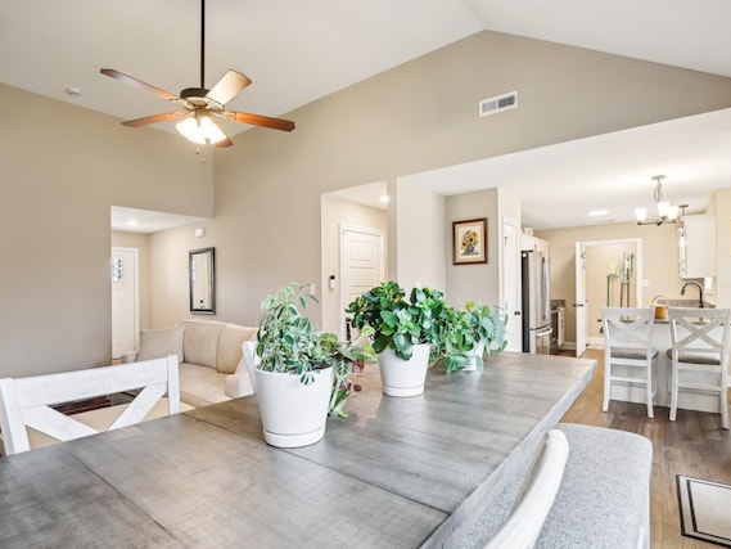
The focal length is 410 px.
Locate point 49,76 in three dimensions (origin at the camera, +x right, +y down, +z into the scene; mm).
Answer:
(-3210, -2013, 4329)

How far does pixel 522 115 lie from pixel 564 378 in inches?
107

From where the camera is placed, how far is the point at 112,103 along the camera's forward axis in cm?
490

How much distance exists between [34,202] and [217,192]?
85.5 inches

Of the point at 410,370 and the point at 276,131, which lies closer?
the point at 410,370

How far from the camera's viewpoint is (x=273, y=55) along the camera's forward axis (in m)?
4.00

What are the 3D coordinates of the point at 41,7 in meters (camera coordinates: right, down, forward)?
(-2.52, -2.09, 3.32)

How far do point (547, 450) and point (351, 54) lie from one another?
4.20 meters

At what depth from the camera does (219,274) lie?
20.2 ft

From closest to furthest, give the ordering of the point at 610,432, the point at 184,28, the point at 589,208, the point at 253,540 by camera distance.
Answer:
the point at 253,540
the point at 610,432
the point at 184,28
the point at 589,208

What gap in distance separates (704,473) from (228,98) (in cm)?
400

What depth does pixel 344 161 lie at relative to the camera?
4613 millimetres

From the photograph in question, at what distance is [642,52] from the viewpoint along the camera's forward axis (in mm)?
2732

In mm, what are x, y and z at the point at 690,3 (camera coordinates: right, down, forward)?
(1682, -1401, 2076)

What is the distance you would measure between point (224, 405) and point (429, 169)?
10.6ft

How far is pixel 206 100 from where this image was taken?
2.93 m

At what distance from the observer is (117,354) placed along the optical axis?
23.7ft

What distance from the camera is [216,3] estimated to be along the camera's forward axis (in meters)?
3.22

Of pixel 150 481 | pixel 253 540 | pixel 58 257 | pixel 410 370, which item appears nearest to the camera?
pixel 253 540

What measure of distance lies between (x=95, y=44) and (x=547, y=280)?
5.89 metres

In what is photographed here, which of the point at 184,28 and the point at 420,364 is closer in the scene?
the point at 420,364

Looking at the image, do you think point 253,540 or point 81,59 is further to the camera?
point 81,59

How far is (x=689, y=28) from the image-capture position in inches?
89.8
